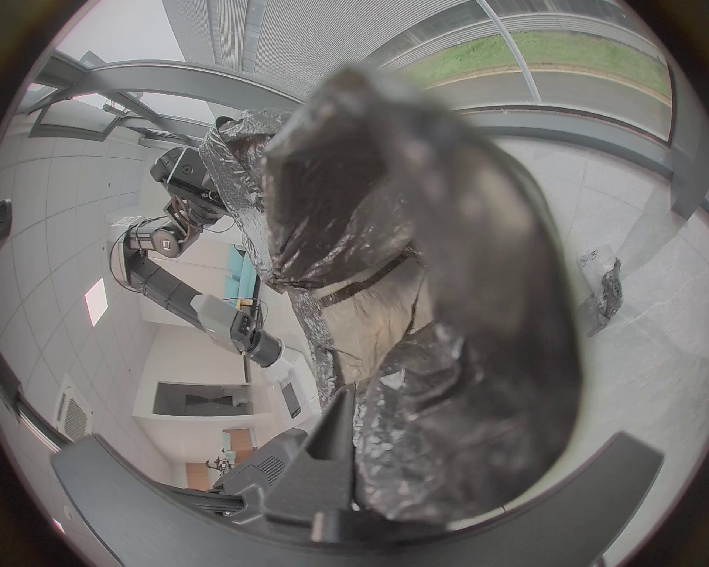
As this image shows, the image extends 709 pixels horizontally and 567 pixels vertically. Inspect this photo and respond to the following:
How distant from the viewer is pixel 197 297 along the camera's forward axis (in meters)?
0.40

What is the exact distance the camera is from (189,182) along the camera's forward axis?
0.14 meters

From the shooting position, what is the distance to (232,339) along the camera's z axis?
0.39 m

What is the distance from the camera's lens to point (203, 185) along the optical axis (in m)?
0.15

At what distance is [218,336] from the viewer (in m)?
0.39

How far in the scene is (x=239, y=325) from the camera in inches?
16.27

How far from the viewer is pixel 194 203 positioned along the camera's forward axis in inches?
6.49
